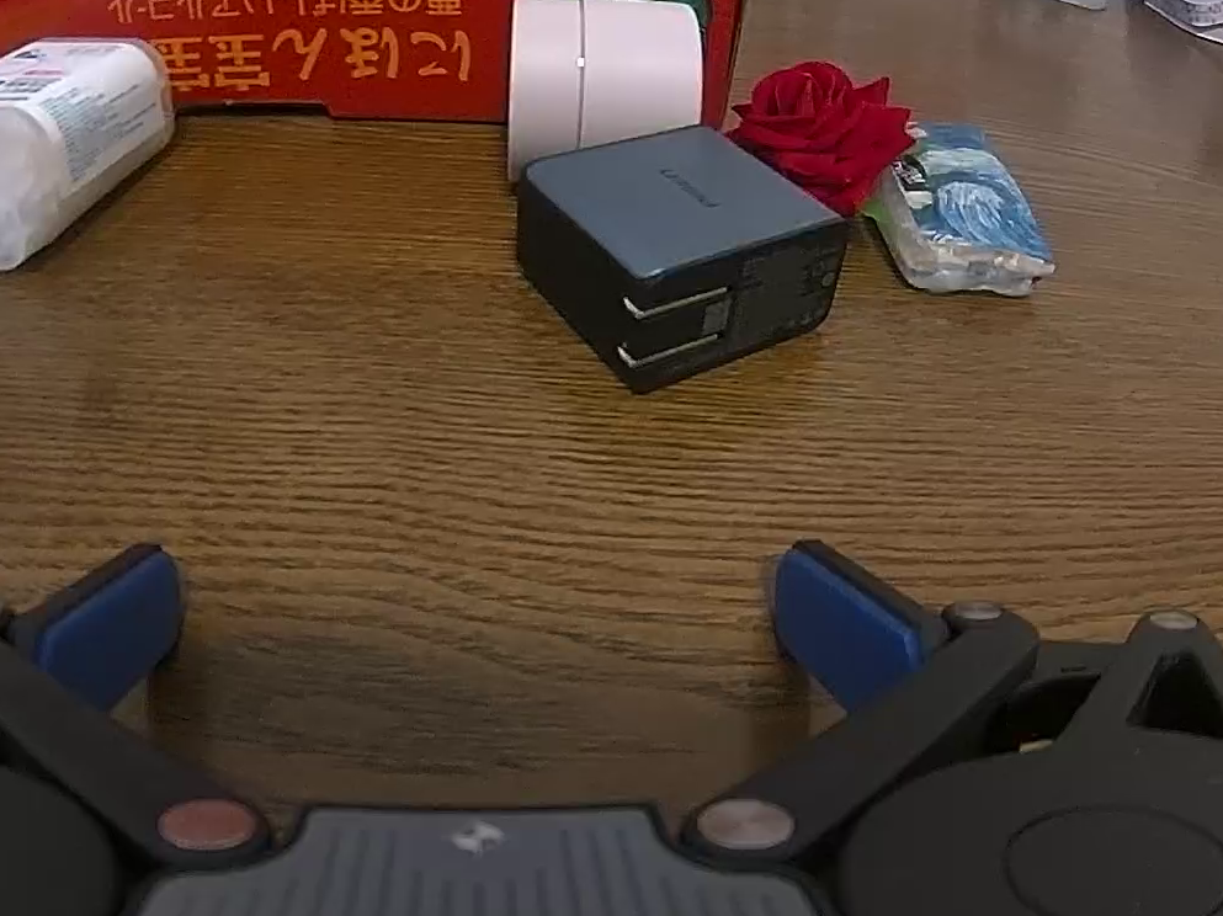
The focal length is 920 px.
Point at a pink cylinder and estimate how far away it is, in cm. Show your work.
Pixel: (605, 68)
Edge pixels: (509, 86), (702, 92)
Size in pixels = √((702 - 509)² + (92 - 86)²) = 193 px
Real size ≈ 5.0 cm
Distance = focal length · real size / size in pixels = 920 · 5.0 / 193 = 23.8 cm
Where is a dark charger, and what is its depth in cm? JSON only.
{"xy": [675, 253], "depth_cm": 18.0}
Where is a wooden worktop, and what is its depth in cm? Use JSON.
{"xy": [359, 413], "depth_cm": 18.8}
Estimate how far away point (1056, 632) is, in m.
0.139
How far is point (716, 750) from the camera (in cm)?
12.8
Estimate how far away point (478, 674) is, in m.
0.140
